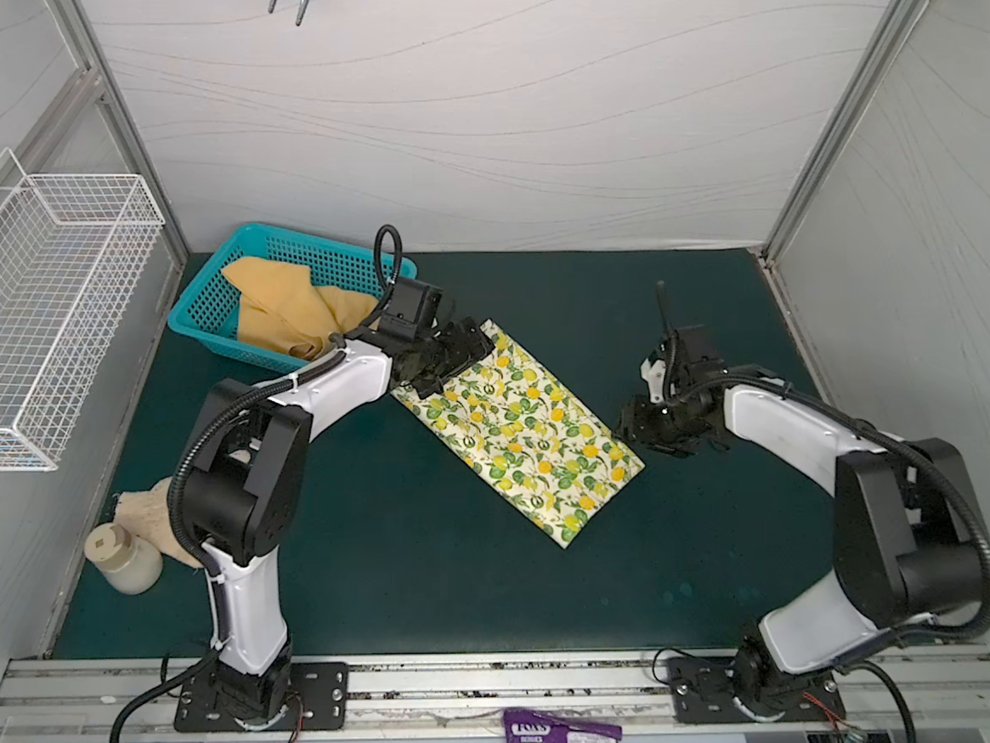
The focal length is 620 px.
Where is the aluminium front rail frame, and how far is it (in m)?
(431, 697), 0.766 m
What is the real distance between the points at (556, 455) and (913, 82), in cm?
76.3
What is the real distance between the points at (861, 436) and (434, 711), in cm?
56.8
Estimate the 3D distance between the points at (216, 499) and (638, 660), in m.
0.595
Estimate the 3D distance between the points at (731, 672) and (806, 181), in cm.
82.9
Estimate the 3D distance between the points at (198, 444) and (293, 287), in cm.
64.6
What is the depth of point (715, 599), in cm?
83.1
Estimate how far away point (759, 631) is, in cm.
67.3
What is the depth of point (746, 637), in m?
0.701
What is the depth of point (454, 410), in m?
0.985
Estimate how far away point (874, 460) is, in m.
0.485
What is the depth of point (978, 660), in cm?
79.9
